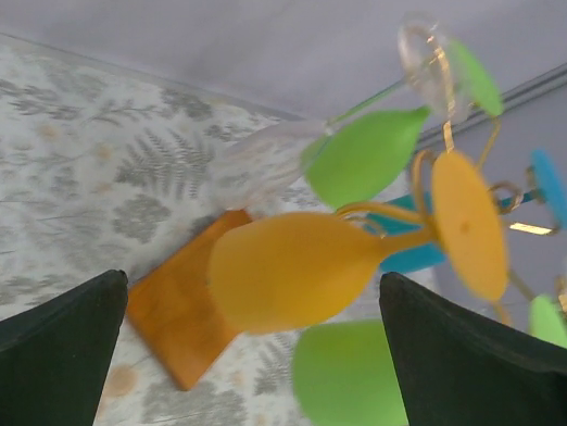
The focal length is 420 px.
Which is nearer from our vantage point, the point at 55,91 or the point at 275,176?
the point at 275,176

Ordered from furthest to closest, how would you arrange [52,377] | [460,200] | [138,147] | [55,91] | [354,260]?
[138,147] → [55,91] → [354,260] → [460,200] → [52,377]

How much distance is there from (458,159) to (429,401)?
0.14m

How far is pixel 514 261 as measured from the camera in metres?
0.84

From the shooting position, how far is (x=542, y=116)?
824 millimetres

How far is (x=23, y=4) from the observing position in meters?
0.41

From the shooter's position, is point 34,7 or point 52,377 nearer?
point 52,377

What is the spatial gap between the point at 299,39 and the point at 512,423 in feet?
1.80

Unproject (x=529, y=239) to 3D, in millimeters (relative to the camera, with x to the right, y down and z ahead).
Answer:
(471, 52, 827)

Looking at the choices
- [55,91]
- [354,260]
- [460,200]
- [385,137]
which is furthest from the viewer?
[55,91]

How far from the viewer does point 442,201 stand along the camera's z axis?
0.19 m

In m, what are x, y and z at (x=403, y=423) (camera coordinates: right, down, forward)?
(0.081, 0.142, 0.284)

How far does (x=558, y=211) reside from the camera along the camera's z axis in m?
0.36

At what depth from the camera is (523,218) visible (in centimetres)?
83.6

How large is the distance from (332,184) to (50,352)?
33.7cm

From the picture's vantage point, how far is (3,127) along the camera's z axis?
40.1cm

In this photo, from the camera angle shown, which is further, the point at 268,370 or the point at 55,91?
the point at 268,370

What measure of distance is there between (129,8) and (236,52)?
0.15 meters

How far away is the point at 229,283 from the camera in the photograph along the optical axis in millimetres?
278

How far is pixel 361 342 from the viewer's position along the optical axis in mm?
291

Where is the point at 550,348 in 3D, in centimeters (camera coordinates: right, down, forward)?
(5.2, 2.7, 8.4)

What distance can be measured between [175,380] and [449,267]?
69.7 cm

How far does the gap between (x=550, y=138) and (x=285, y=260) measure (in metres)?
0.77
